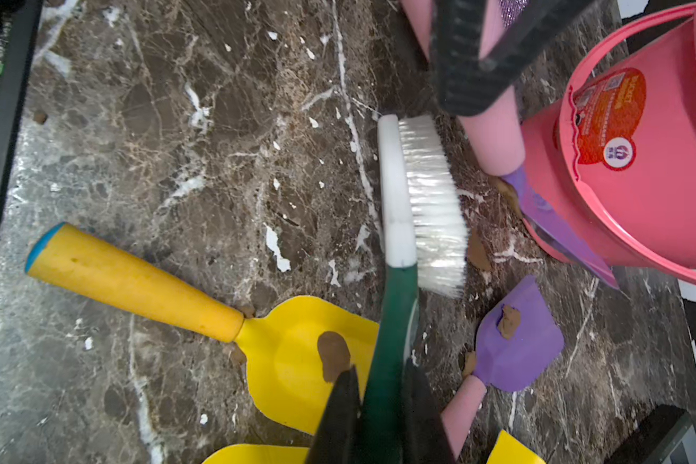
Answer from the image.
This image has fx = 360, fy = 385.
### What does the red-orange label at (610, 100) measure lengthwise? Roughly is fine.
approx. 3 in

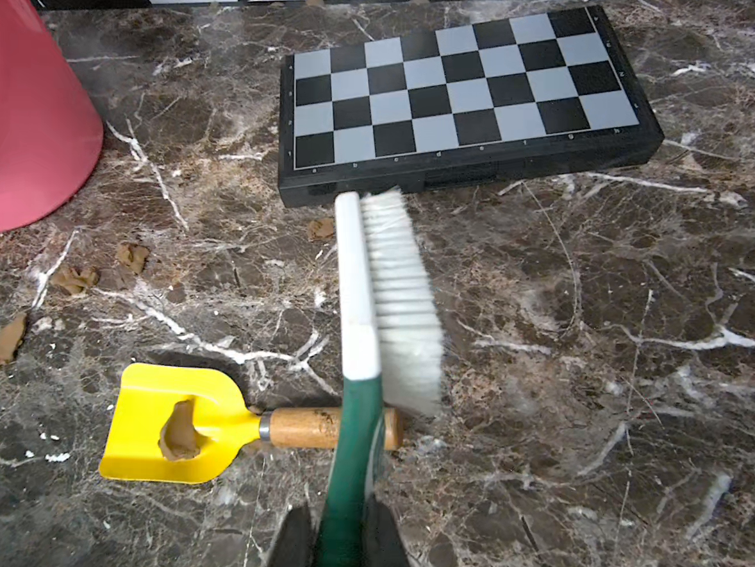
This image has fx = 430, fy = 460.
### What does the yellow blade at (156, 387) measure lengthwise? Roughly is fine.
approx. 4 in

